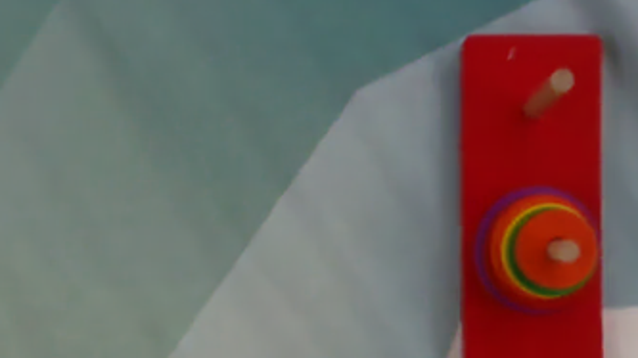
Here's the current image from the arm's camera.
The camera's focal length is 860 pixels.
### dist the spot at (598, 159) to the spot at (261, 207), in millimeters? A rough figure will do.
Approximately 143 millimetres.

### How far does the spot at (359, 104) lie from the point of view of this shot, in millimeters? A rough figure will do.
Approximately 370 millimetres.

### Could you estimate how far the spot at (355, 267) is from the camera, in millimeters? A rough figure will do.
Approximately 365 millimetres.

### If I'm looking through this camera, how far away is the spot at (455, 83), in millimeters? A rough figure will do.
Approximately 368 millimetres.

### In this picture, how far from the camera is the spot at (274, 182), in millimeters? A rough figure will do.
Approximately 369 millimetres.

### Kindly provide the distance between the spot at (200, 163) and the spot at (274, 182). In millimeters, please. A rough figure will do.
Approximately 32 millimetres.

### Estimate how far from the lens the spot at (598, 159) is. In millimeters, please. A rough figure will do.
Approximately 352 millimetres.

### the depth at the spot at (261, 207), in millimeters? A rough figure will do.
Approximately 369 millimetres.

